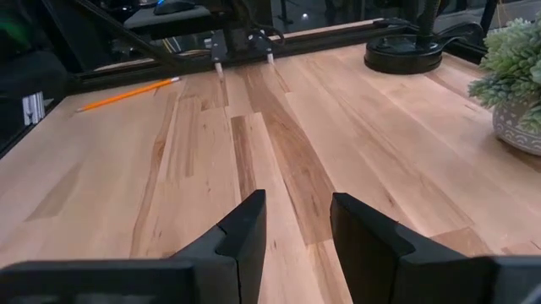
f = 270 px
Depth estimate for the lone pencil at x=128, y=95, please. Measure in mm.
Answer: The distance from the camera to the lone pencil at x=128, y=95 is 501mm.
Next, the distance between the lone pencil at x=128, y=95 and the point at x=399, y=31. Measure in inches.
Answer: The distance from the lone pencil at x=128, y=95 to the point at x=399, y=31 is 22.4in.
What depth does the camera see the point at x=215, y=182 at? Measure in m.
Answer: In camera coordinates, the point at x=215, y=182 has a depth of 0.283m.
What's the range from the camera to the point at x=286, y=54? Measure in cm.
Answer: The point at x=286, y=54 sits 58.4cm from the camera.
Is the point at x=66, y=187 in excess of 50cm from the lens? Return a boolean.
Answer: False
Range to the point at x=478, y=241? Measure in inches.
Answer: Measured from the camera, the point at x=478, y=241 is 7.8in away.
